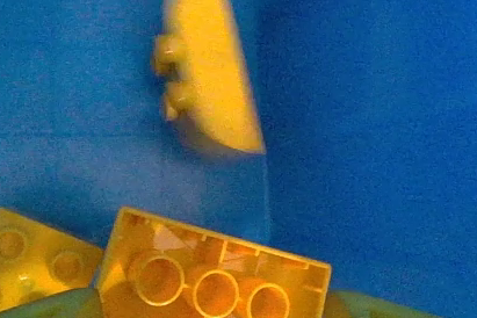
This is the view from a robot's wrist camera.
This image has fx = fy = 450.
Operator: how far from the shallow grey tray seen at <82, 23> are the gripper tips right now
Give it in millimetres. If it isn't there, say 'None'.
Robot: None
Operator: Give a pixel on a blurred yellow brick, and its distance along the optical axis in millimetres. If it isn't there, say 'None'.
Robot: <206, 62>, 155 millimetres
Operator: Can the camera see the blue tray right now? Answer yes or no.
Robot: yes
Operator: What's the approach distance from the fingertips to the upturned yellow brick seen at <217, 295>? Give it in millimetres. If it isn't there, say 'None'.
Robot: About 22 millimetres along the axis.
